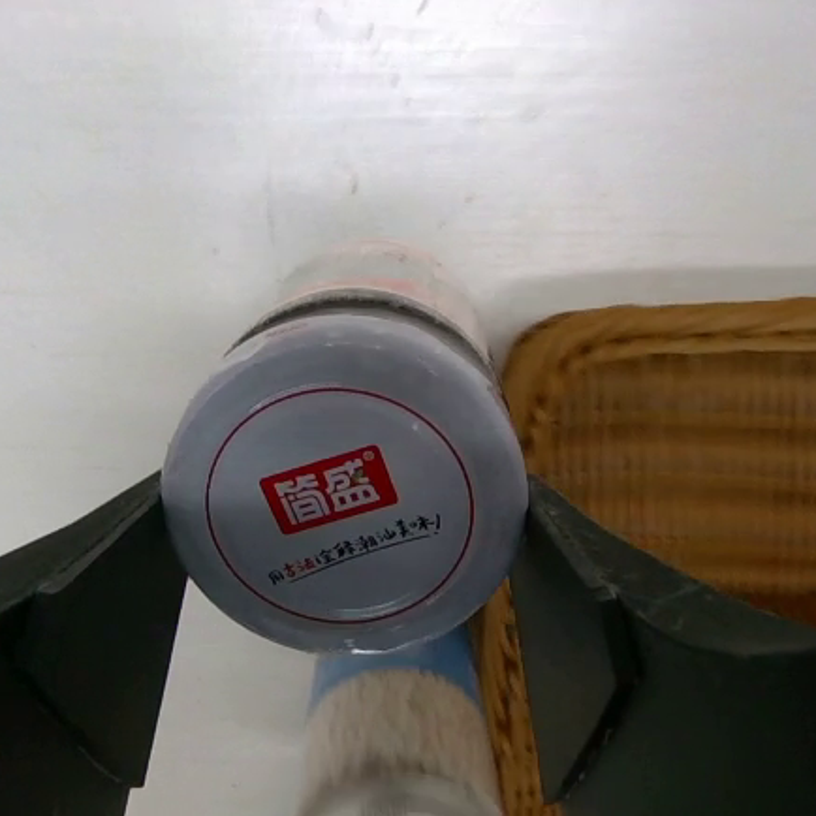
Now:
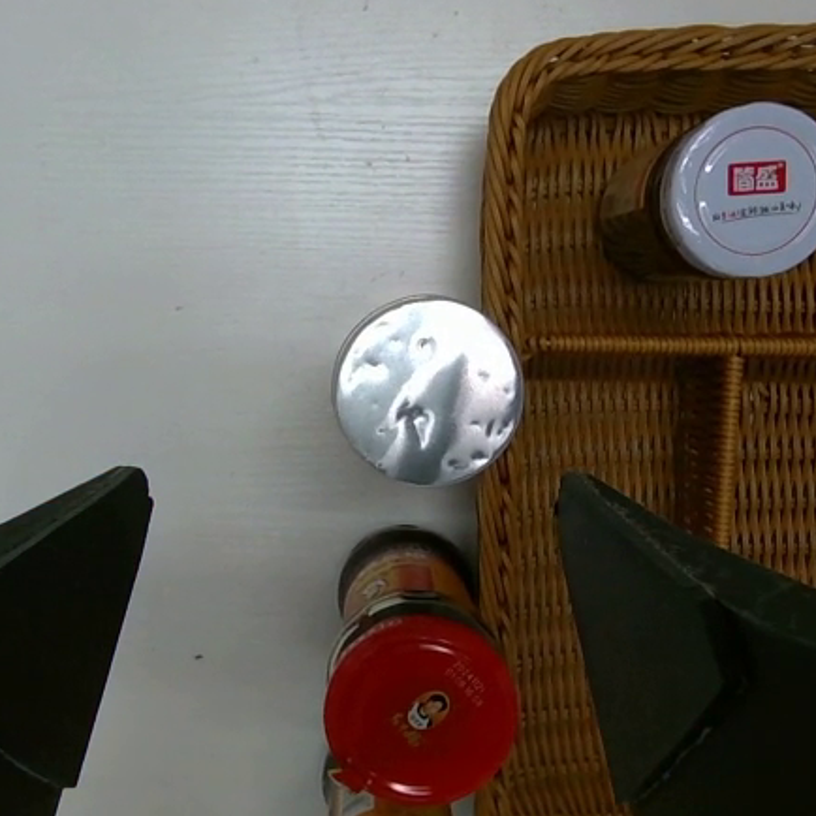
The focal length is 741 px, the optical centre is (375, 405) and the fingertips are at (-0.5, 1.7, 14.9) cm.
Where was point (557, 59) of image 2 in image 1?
[597, 337]
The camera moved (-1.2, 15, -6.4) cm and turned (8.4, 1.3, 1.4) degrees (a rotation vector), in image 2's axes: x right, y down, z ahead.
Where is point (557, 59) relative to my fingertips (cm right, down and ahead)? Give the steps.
Same point in image 1: (597, 337)
Lens distortion: small
Corrected for the turn = (597, 337) rotated by (-8.4, -1.3, -1.4) degrees = (578, 441)
Disparity in y = 441 - 59 = 382 px
Pixels from centre = 441 - 405 = 36 px
Depth = (focal length * move down - pixels from centre * move ahead) / disparity = (741 * 15 - 36 * (-6.4)) / 382 = (11115 - (-230.4)) / 382 = 11345.4 / 382 = 29.7 cm
Right of the camera ~ 7.4 cm
Down from the camera ~ -14.0 cm
From the fingertips = (right, down, depth) - fingertips = (7.4, -14.0, 29.7) - (-0.5, 1.7, 14.9) = (7.9, -15.7, 14.8) cm
Between the fingers? no
